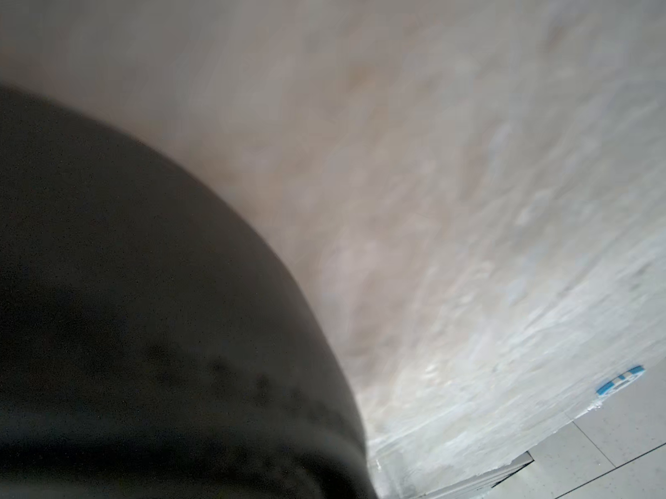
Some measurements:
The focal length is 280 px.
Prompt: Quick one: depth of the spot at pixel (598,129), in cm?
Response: It's 6.3 cm away.

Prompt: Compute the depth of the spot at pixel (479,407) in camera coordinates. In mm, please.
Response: It's about 155 mm away.

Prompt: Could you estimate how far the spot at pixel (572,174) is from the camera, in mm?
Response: About 68 mm.

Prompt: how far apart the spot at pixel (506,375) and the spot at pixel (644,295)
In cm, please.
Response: Around 6.8 cm, point to point.

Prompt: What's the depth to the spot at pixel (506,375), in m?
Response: The camera is 0.140 m from the spot at pixel (506,375).

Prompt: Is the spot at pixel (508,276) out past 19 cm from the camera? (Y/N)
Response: N

